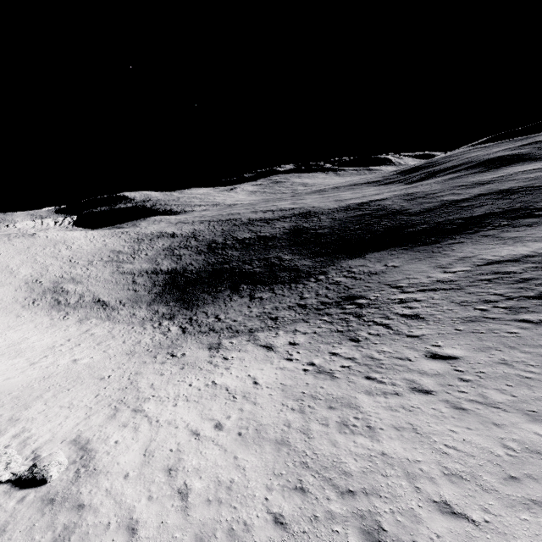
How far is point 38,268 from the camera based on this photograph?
56375mm

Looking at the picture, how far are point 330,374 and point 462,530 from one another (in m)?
8.71

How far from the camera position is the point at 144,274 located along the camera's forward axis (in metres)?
57.7

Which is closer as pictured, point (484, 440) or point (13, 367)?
point (484, 440)

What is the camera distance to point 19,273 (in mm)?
53062

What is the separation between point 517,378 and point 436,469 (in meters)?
5.87

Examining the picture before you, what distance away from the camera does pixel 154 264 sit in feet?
205

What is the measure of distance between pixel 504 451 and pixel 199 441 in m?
10.3

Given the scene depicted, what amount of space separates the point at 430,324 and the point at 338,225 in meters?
45.4

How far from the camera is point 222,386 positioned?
1627 centimetres

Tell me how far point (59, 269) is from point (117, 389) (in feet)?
170

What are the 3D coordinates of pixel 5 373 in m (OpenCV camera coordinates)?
(-22.26, 8.56, 22.72)

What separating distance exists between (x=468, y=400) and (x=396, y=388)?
8.56 ft

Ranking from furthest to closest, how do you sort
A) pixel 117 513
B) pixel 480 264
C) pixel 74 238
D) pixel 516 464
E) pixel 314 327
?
pixel 74 238 → pixel 480 264 → pixel 314 327 → pixel 117 513 → pixel 516 464

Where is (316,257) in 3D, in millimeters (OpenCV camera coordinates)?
(7983, -2462, 47750)

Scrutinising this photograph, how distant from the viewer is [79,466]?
10500 millimetres

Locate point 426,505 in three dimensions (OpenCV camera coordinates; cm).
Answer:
(384, 579, 670)

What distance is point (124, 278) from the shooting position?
56.2 m

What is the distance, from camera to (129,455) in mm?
10852

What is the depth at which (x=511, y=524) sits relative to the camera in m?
5.92

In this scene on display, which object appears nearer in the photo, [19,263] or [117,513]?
[117,513]

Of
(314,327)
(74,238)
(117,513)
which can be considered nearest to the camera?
(117,513)

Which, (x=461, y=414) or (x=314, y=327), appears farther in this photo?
(x=314, y=327)
